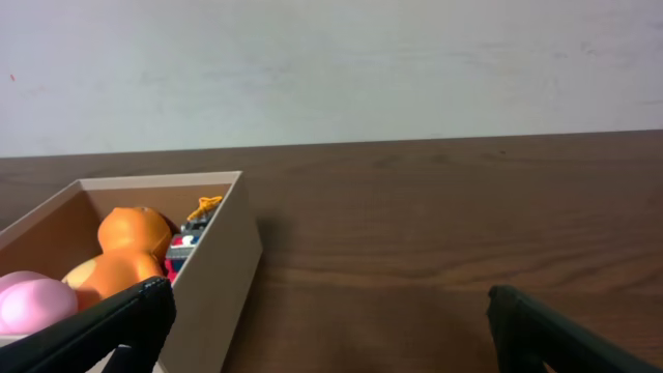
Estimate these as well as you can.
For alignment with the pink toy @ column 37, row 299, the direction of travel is left.
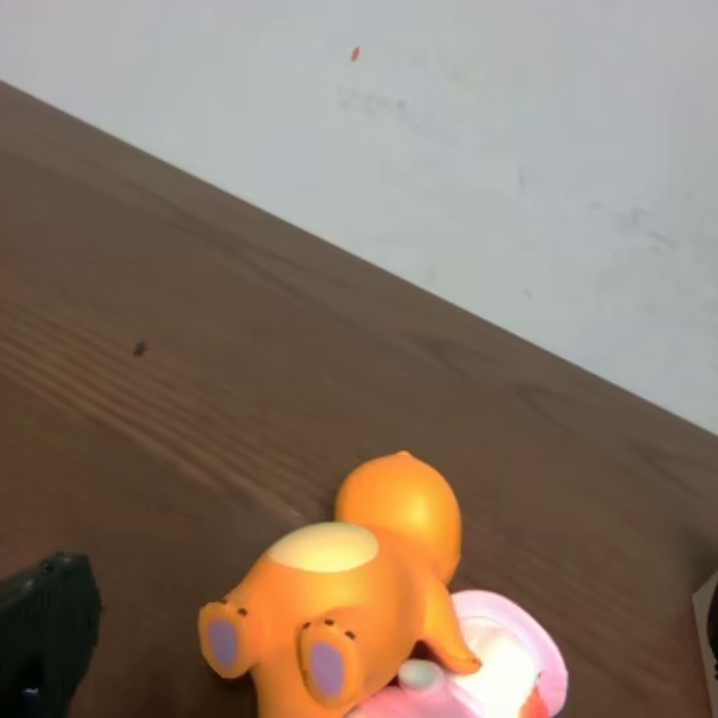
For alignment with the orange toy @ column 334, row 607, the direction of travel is left.
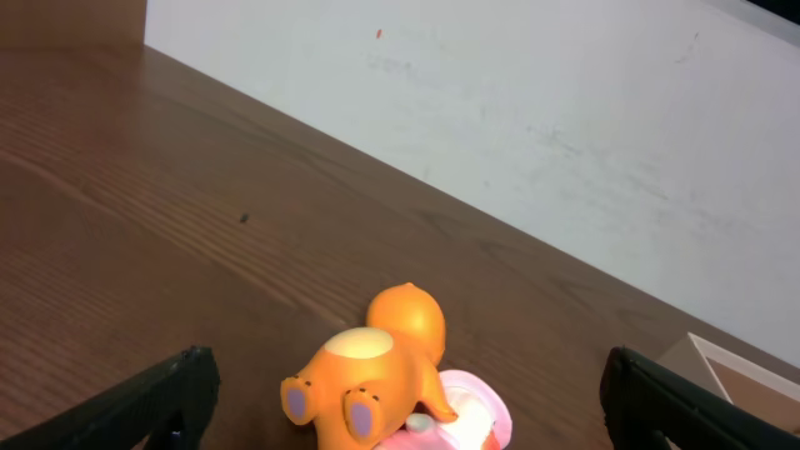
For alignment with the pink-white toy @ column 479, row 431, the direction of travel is right.
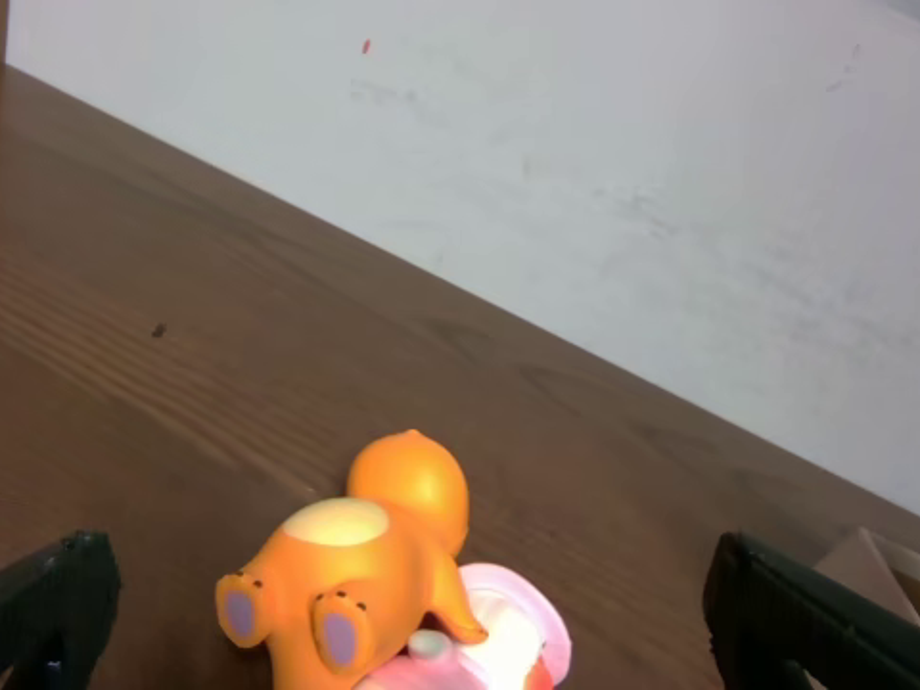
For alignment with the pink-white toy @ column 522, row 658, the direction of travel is right.
